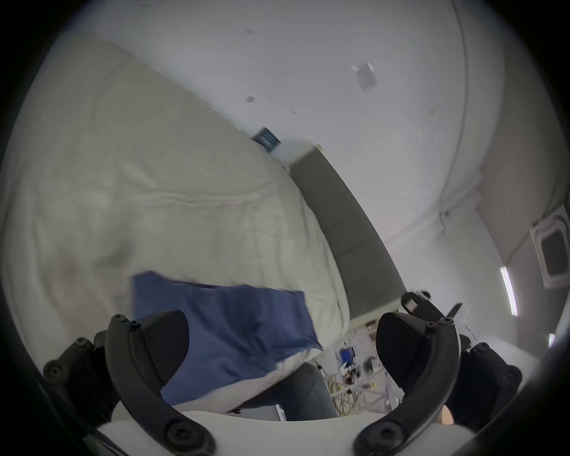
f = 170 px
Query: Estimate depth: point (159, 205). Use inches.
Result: 9.4 in
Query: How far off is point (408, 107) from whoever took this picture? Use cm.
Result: 103.9 cm
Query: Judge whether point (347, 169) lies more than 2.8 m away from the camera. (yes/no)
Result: No
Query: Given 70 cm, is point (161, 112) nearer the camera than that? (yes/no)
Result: Yes
